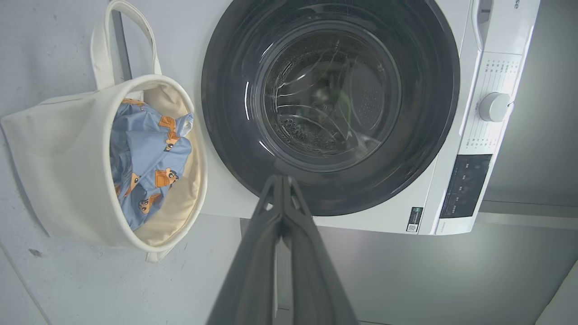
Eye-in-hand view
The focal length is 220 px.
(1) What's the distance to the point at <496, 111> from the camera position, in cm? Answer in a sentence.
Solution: Along the camera's viewing axis, the point at <496, 111> is 42.5 cm out.
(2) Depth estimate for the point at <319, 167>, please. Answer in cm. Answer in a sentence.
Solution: Measured from the camera, the point at <319, 167> is 51.2 cm away.
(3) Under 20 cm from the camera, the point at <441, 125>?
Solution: No
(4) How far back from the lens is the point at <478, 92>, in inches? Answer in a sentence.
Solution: The depth of the point at <478, 92> is 16.7 in.
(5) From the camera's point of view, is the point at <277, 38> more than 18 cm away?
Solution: Yes
